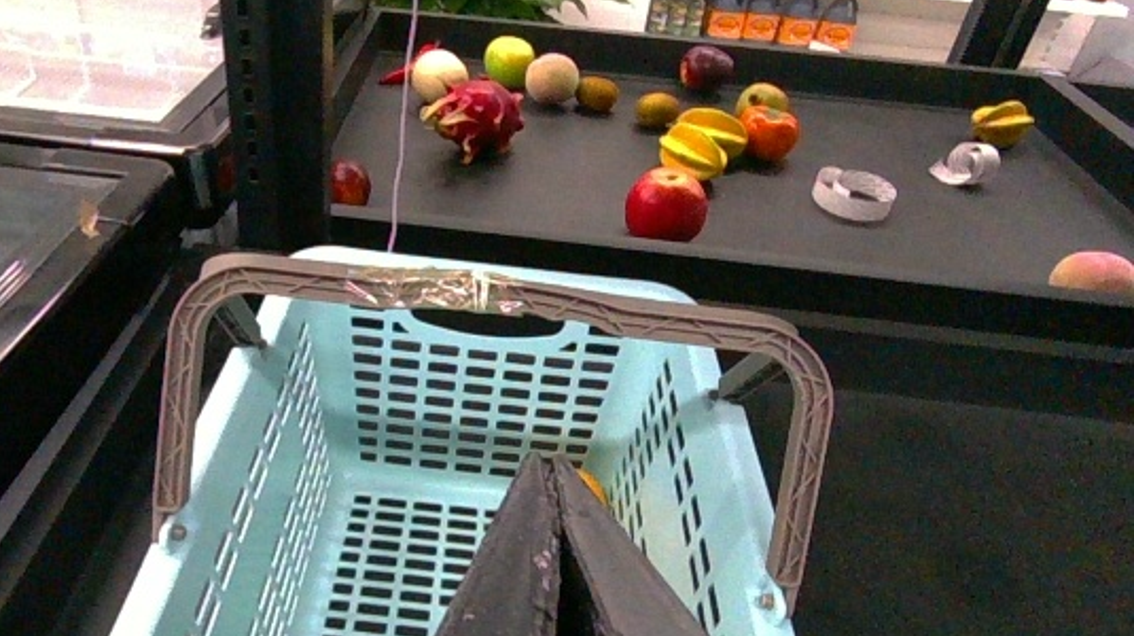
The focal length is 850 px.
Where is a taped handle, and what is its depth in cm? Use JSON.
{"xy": [232, 276], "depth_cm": 37.2}
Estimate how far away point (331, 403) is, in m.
0.65
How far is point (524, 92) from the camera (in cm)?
140.2
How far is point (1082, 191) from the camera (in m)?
1.24
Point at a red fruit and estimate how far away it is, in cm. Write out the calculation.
Location: (664, 204)
Opposite edges: (626, 204), (706, 204)
Apparent span = 706 - 626 = 80 px
Physical span ≈ 9.5 cm
Distance = focal length × physical span / apparent span = 850 × 9.5 / 80 = 100.9 cm
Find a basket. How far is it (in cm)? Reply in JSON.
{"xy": [331, 499], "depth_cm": 65.7}
